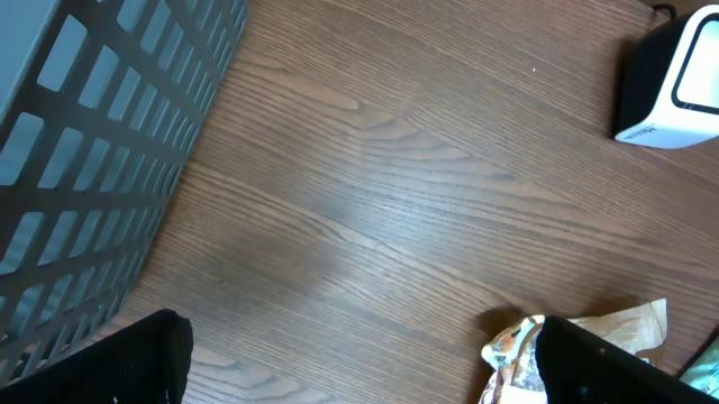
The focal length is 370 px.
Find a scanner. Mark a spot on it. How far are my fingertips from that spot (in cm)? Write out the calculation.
Where the fingertips would meet: at (357, 332), depth ≈ 9.5 cm
Scanner: at (674, 83), depth ≈ 34.9 cm
Ahead = object depth - fingertip depth = 34.9 - 9.5 = 25.4 cm
Right of the fingertips ≈ 30.4 cm
Down from the fingertips ≈ -15.0 cm
Distance = √(ahead² + right² + down²) = √(25.4² + 30.4² + (-15.0)²) = 42.4 cm
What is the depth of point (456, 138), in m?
0.390
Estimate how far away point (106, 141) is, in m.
0.183
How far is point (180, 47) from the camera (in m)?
0.221
